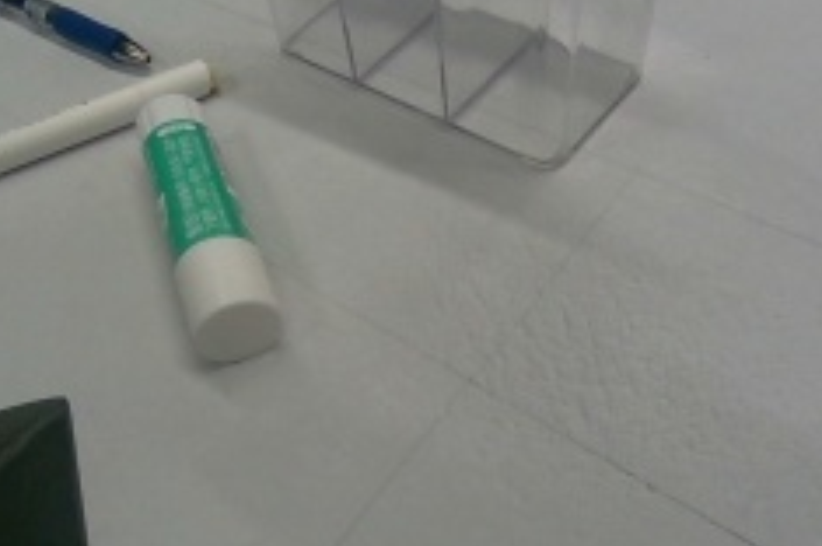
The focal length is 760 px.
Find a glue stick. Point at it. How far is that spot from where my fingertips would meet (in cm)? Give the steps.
Where the fingertips would meet: at (446, 421), depth: about 11.2 cm
Glue stick: at (232, 313), depth: about 20.5 cm
Forward = object depth - fingertip depth = 20.5 - 11.2 = 9.3 cm
Right of the fingertips: about -5.0 cm
Down from the fingertips: about -2.4 cm
Straight-line distance = sqrt(forward^2 + right^2 + down^2) = sqrt(9.3^2 + (-5.0)^2 + (-2.4)^2) = 10.8 cm
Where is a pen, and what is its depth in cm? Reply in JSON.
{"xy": [75, 29], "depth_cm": 30.9}
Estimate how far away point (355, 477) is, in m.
0.20
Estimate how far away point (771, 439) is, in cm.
19.1
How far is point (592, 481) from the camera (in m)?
0.19
